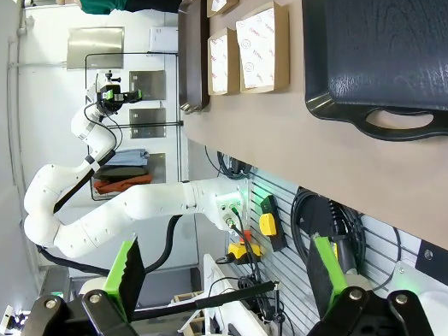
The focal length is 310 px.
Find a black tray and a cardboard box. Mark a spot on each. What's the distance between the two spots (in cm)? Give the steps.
Black tray: pixel (193, 11), depth ≈ 86.4 cm
Cardboard box: pixel (229, 85), depth ≈ 64.2 cm
Difference in the image plane ≈ 30.9 cm
Depth difference = 86.4 - 64.2 = 22.2 cm
Total distance = √(difference in the image plane² + depth difference²) = √(30.9² + 22.2²) = 38.0 cm
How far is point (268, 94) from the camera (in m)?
0.537
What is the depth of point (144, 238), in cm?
438.2
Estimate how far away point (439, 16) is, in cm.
20.9
